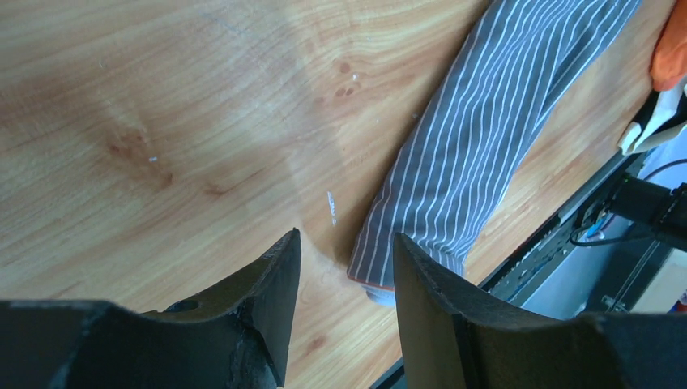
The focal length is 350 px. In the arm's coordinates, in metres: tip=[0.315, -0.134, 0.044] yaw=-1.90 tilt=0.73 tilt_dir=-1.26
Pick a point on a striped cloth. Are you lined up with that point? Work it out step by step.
Striped cloth: at (535, 40)
Spot straight below the gripper: (302, 203)
Error right in the picture ≈ 0.150 m
Error up in the picture ≈ 0.074 m
Picture right, in the arm's axes = (cos(yaw), sin(yaw)) = (cos(-1.90), sin(-1.90)) = (-0.323, -0.946)
Picture up, in the arm's axes = (-sin(yaw), cos(yaw)) = (0.946, -0.323)
Move = error right × picture right + error up × picture up = 0.150 × (-0.323, -0.946) + 0.074 × (0.946, -0.323) = (0.022, -0.166) m
Goal = tip + move = (0.315, -0.134) + (0.022, -0.166) = (0.337, -0.300) m
Length of the move = √(0.022² + (-0.166)²) = 0.167 m
Lined up (within 0.02 m)? 0.167 ≥ 0.02, so no
